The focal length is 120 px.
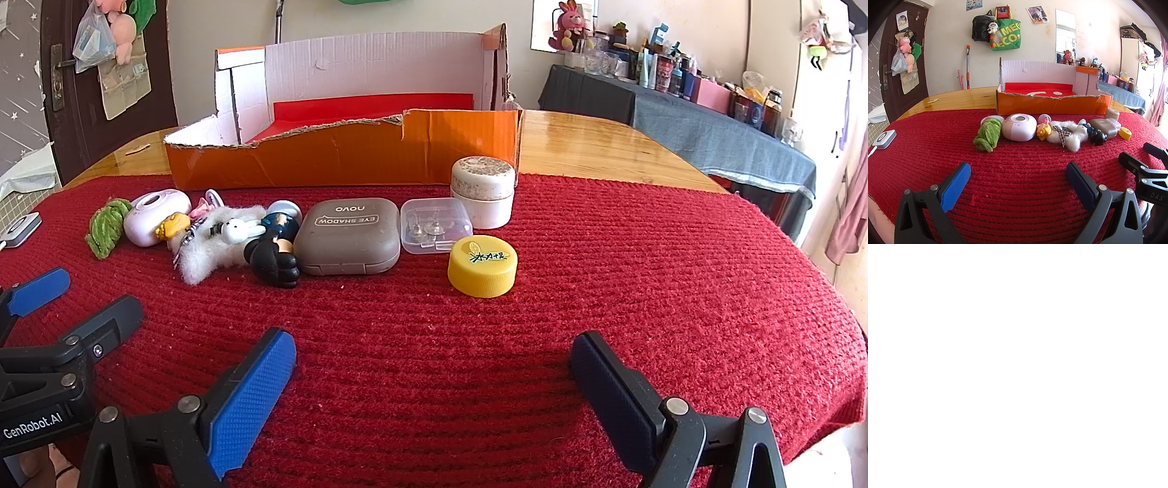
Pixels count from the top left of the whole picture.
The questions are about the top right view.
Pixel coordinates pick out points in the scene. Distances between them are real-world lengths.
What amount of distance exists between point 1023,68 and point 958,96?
0.843 feet

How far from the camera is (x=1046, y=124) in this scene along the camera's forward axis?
149 millimetres

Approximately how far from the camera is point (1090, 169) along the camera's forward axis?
105 mm

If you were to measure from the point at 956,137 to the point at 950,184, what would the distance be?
102mm

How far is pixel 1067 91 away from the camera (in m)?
0.384

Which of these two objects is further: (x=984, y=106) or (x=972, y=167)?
(x=984, y=106)

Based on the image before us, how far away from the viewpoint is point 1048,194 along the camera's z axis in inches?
3.40

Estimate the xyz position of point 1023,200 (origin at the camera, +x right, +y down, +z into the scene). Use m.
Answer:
(0.005, 0.058, 0.083)

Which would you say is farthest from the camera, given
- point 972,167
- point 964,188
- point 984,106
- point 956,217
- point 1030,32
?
point 1030,32

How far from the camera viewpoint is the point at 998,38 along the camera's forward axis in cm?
87.3

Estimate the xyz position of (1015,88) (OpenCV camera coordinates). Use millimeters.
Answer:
(-8, -141, 373)

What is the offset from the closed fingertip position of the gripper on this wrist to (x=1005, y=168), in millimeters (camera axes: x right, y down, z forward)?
(-13, 4, -18)

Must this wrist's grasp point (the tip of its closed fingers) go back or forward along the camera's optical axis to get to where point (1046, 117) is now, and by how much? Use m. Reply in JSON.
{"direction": "forward", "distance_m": 0.043}

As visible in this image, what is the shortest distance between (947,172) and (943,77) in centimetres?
154.3

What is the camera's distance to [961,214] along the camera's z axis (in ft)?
0.218

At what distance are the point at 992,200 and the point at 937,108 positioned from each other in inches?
12.66

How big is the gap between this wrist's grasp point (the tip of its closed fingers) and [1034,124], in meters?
0.051

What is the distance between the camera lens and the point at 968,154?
12.8 cm

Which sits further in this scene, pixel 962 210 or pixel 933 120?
pixel 933 120

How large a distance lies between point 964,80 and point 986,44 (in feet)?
1.658

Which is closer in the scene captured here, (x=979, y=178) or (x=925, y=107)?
(x=979, y=178)

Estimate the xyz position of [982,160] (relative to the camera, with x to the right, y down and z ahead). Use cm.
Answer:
(-3.9, 3.4, 12.0)

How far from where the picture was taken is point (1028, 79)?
0.367m

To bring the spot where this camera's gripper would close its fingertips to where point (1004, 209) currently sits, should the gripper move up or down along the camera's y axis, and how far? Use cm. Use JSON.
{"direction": "down", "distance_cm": 2.8}

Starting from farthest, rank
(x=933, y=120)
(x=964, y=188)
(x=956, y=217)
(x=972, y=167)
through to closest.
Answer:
1. (x=933, y=120)
2. (x=972, y=167)
3. (x=964, y=188)
4. (x=956, y=217)

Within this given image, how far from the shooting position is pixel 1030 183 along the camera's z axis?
9.8 cm

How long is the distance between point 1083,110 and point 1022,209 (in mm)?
222
